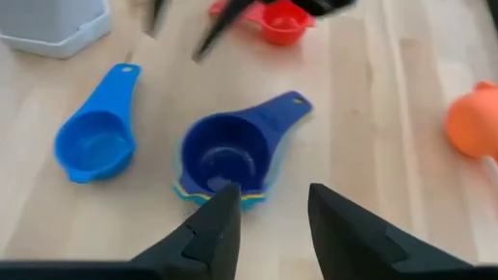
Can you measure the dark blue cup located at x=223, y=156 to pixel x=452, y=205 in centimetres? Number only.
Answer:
23.9
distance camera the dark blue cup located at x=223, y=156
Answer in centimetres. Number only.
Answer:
30.1
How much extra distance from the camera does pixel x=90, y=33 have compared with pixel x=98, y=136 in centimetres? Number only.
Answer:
5.0
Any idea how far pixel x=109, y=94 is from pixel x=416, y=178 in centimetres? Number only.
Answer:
32.6
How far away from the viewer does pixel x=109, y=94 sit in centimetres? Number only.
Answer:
30.5
